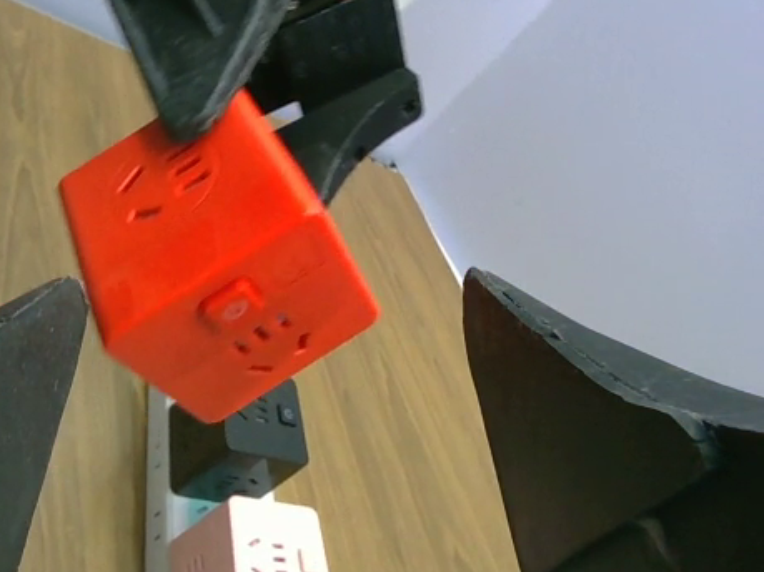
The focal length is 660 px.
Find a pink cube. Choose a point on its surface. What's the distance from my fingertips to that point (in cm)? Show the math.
Where the fingertips would meet: at (271, 289), depth ≈ 14.9 cm
Pink cube: at (255, 547), depth ≈ 31.7 cm
Ahead = object depth - fingertip depth = 31.7 - 14.9 = 16.8 cm
Right of the fingertips ≈ -1.4 cm
Down from the fingertips ≈ 14.8 cm
Total distance = √(ahead² + right² + down²) = √(16.8² + (-1.4)² + 14.8²) = 22.4 cm
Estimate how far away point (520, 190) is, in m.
0.890
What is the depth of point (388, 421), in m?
0.596
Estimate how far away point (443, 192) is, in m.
0.991
